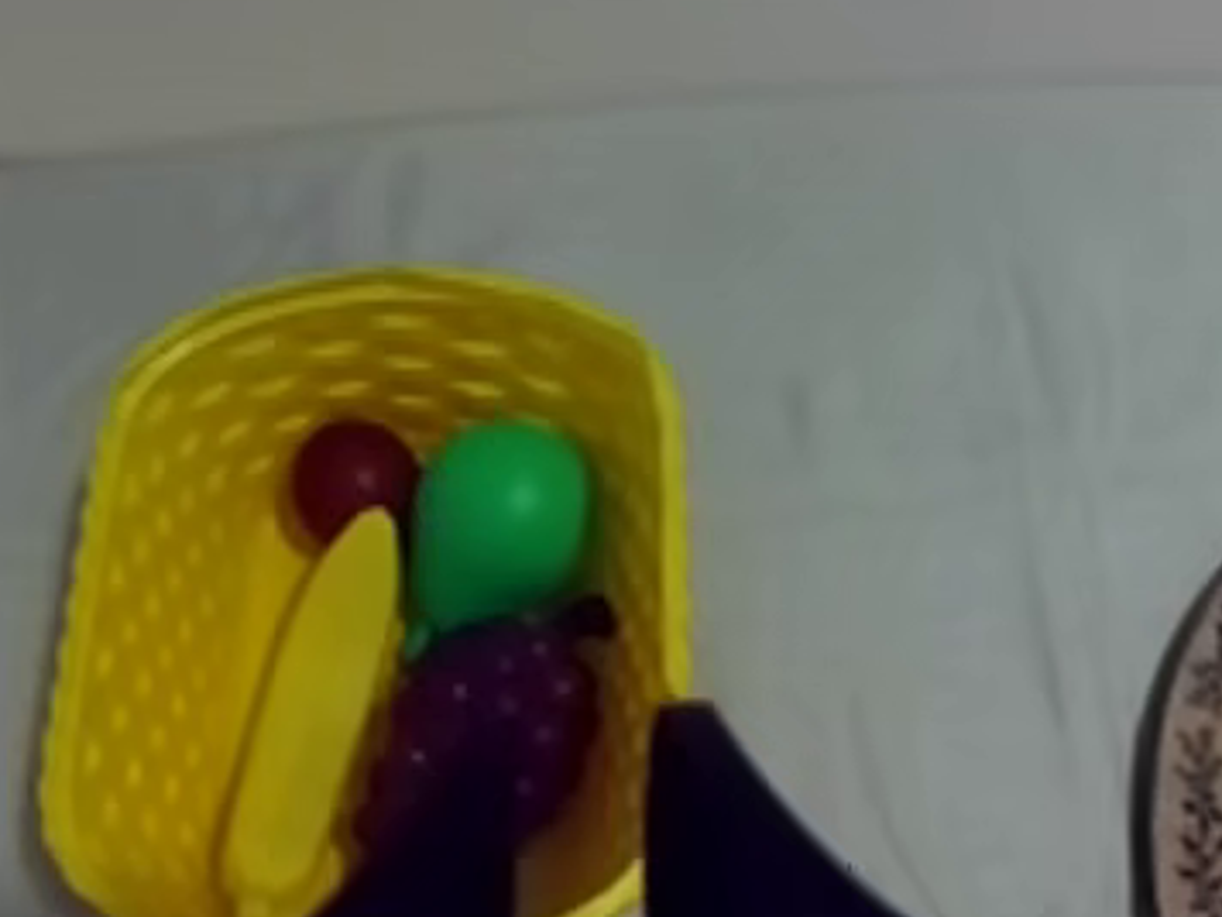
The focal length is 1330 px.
Input: If you crop this photo from the bottom edge upward, is the small red fruit located at <351, 468> the last of the two to be cut away, compared with the banana located at <310, 726>?
1: yes
2: no
Output: 1: yes
Input: Which side edge of the image is the yellow basket located at <159, 564> close to, right or left?
1: right
2: left
Output: 2: left
Input: If the camera pans steadily, which direction, left or right, keeps the banana located at <310, 726> in view the longest?
1: right
2: left
Output: 2: left
Input: Would the centre of the photo get closer to the yellow basket located at <159, 564> if the yellow basket located at <159, 564> were nudged slightly leftward?
1: yes
2: no
Output: 2: no
